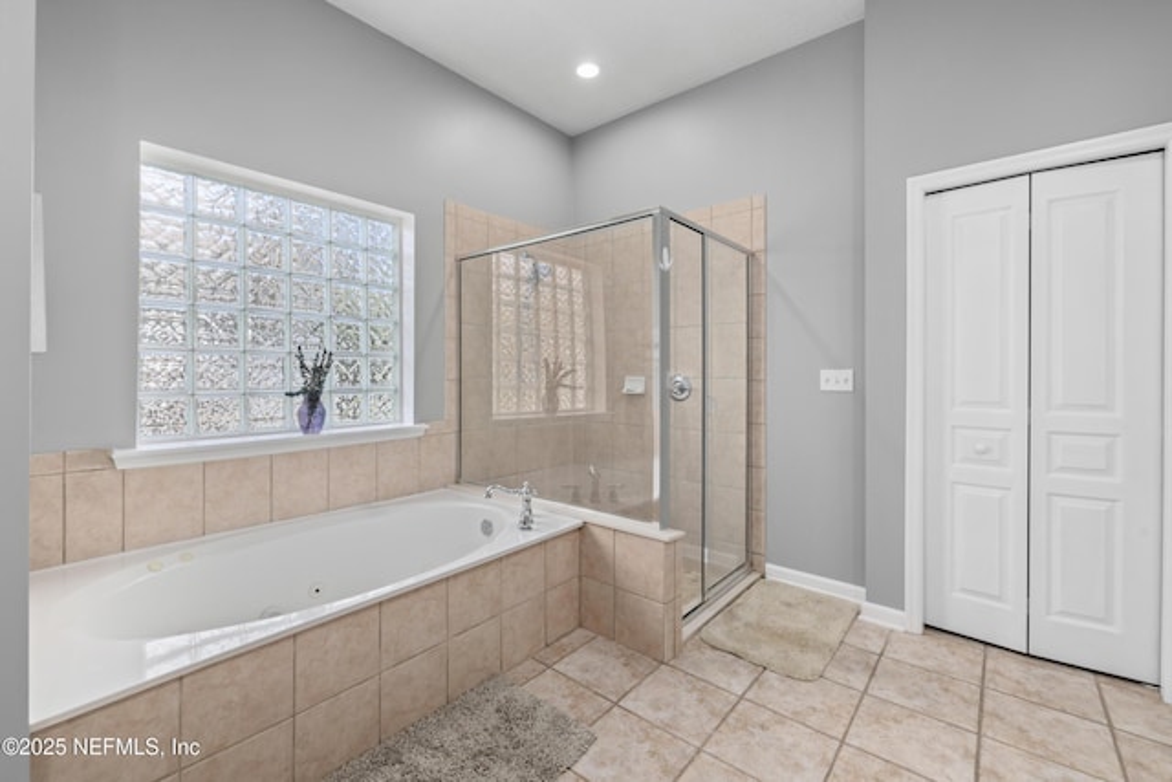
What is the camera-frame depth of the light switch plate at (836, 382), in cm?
258.0
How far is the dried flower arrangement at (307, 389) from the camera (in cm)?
232.6
